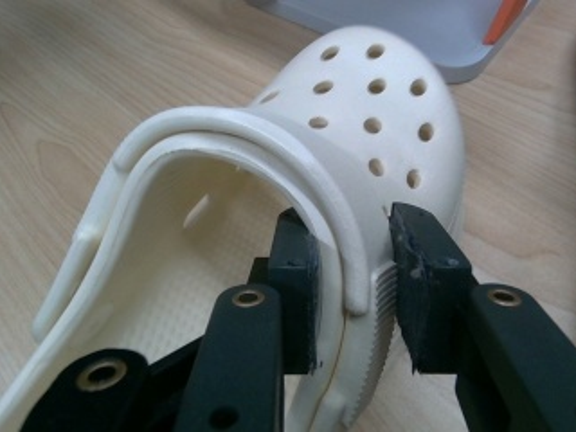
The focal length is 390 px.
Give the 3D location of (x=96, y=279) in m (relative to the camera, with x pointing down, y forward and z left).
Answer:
(0.018, 0.115, 0.054)

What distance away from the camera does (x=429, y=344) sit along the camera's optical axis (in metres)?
0.074

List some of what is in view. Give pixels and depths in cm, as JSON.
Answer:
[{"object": "cream clog", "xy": [373, 116], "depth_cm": 12.8}]

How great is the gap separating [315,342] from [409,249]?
30mm

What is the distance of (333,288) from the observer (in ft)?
0.284

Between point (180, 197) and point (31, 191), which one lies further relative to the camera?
point (31, 191)

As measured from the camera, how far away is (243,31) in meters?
0.289

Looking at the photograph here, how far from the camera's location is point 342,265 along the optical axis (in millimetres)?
86

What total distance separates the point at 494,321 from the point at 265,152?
58mm

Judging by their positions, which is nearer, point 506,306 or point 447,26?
point 506,306

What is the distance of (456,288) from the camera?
0.071 metres

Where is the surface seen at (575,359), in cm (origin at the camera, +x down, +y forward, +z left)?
(2.0, 5.2, -4.1)

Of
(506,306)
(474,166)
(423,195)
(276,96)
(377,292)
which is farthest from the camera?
(474,166)

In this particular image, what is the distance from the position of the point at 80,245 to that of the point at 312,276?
2.88 inches

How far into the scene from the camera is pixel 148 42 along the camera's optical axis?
0.993 ft

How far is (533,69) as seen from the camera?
0.225 metres

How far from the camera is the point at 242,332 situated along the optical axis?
62 mm

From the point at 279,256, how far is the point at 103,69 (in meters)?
0.279
